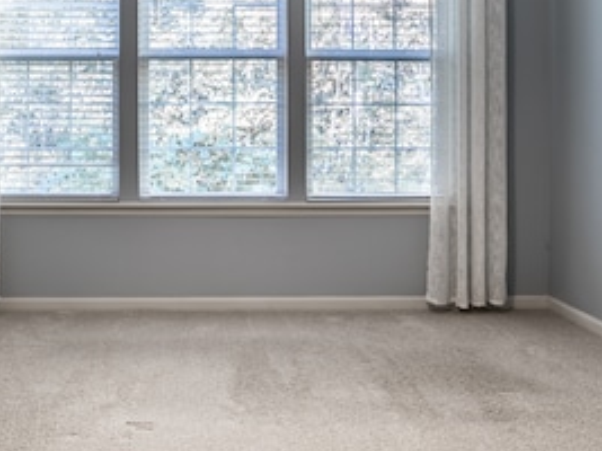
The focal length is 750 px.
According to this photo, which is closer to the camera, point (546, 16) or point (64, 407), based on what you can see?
point (64, 407)

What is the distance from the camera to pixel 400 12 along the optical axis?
4.39 m

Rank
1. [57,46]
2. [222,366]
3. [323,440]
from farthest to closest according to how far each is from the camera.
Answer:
[57,46]
[222,366]
[323,440]

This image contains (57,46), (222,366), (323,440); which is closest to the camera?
(323,440)

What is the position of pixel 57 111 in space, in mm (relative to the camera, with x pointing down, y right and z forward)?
(-660, -1417, 4204)

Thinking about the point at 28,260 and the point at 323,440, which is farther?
the point at 28,260

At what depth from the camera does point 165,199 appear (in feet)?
14.2

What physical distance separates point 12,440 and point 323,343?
1673 mm

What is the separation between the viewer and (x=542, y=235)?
4.65m

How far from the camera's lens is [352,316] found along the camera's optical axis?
4356 millimetres

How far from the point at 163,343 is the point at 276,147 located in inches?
53.6

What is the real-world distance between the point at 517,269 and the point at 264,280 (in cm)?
150

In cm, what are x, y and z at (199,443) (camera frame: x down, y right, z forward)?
(71, -34, 255)

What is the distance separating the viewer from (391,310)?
451 centimetres

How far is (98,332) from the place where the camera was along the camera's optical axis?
3.88 meters

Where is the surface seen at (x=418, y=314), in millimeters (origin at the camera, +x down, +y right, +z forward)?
(487, 646, 4424)

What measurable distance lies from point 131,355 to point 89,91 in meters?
1.60

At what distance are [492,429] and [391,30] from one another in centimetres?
246

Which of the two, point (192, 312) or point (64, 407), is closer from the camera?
point (64, 407)

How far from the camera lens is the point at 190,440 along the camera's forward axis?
2562mm

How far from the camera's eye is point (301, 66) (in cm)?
433

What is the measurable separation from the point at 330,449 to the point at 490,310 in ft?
7.40

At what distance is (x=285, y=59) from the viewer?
4324 millimetres
